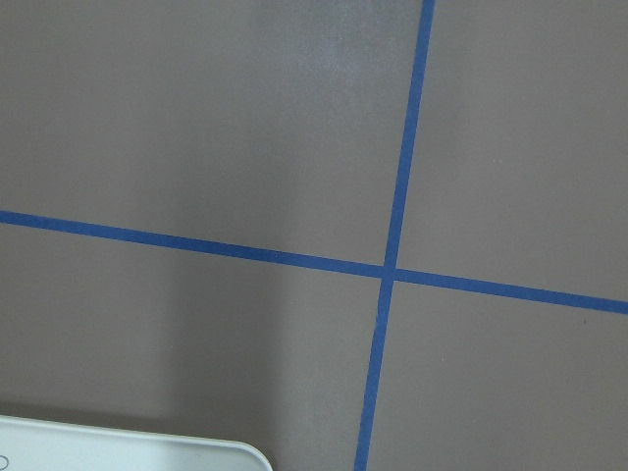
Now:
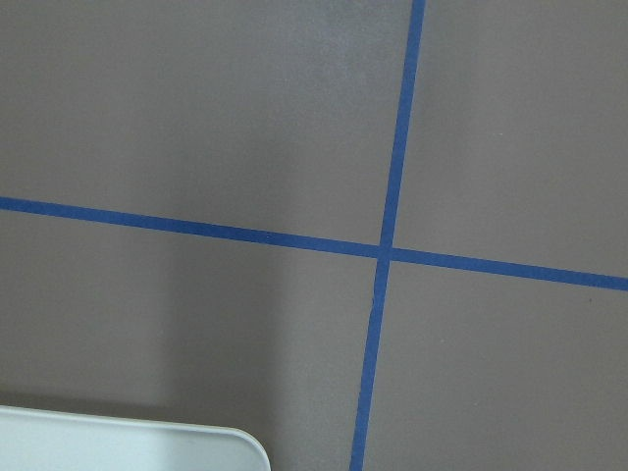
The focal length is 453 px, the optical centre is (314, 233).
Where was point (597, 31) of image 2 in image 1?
[592, 65]
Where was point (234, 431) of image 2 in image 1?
[239, 444]
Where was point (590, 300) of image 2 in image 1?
[585, 322]
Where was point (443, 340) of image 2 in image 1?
[443, 359]
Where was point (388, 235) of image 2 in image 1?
[391, 256]
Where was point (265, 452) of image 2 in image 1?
[270, 466]
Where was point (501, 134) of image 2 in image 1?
[501, 161]
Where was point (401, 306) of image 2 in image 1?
[404, 325]
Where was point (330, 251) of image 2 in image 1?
[336, 271]
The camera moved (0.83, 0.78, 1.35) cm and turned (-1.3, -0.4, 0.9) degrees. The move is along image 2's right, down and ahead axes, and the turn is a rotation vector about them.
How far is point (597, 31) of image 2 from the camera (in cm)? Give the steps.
Match in image 1: (592, 65)
Lens distortion: small
Corrected for the turn = (592, 65) rotated by (1.3, 0.4, -0.9) degrees = (596, 48)
Parallax in y = 48 − 31 = 17 px
Pixels from centre = 48 − 233 = -185 px
Depth = (focal length × move down − pixels from centre × move ahead) / parallax = (453 × 0.78 − (-185) × 1.35) / 17 = (353.34 − (-249.75)) / 17 = 603.09 / 17 = 35.5 cm
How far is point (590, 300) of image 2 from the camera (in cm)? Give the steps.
Match in image 1: (585, 322)
Lens distortion: small
Corrected for the turn = (585, 322) rotated by (1.3, 0.4, -0.9) degrees = (589, 307)
Parallax in y = 307 − 300 = 7 px, too small to triangulate
Estimated depth ≈ 35.4 cm
